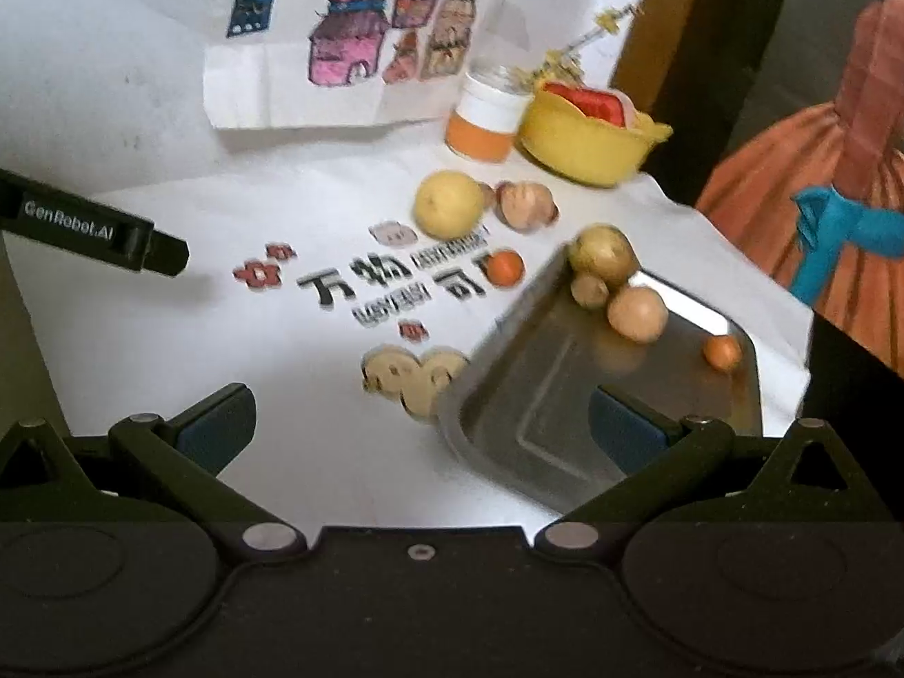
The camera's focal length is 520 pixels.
Query: Image-space vertical direction needed to move the jar onto the small orange at (505, 265): up or down?
Result: Down.
Query: Hey, can you tell me if the jar is narrower than 4.5 cm? Yes or no?
Result: No.
Query: vertically in the picture, does the small orange at (505, 265) go down or up to reach the yellow bowl at (589, 150)?
Result: Up.
Query: would the yellow bowl at (589, 150) travel farther from the camera or closer to it on its way to the small orange at (505, 265)?
Result: Closer.
